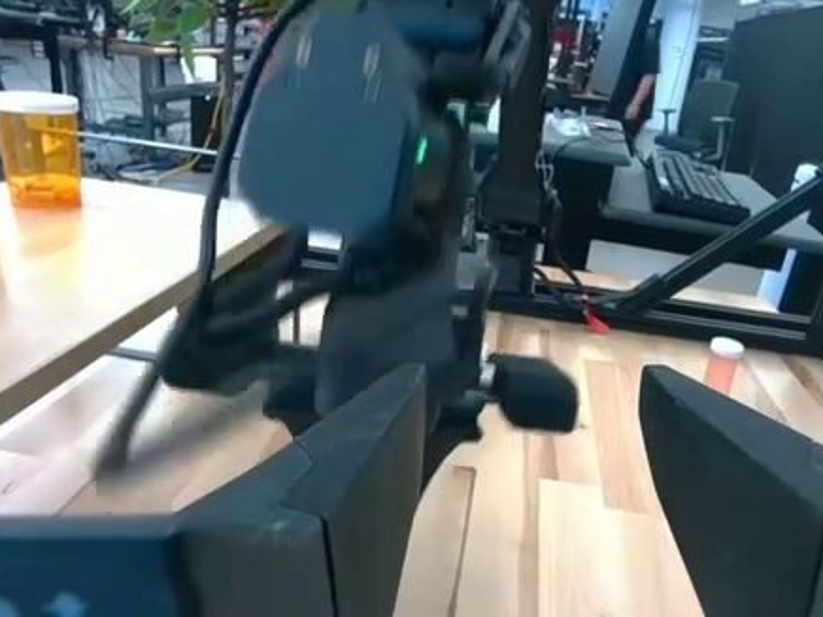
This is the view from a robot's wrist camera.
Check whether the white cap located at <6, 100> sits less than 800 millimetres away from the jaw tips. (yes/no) Yes
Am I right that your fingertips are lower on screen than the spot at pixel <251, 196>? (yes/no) Yes
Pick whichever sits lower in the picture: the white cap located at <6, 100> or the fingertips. The fingertips
